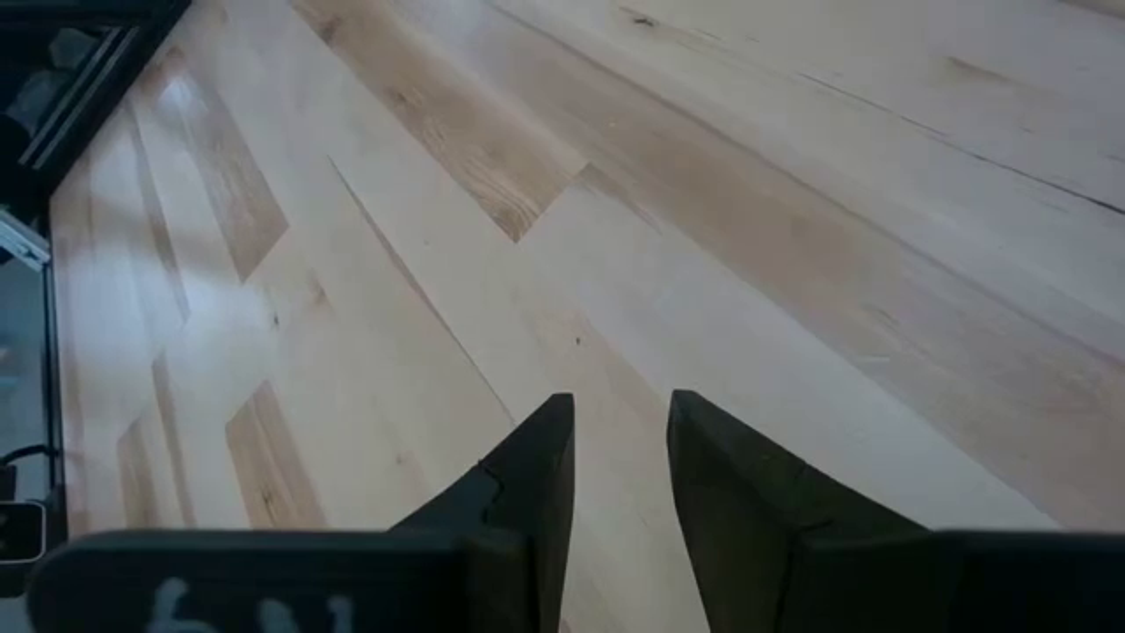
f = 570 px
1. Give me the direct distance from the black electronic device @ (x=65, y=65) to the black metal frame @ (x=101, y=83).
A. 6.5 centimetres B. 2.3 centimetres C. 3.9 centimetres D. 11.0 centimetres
C
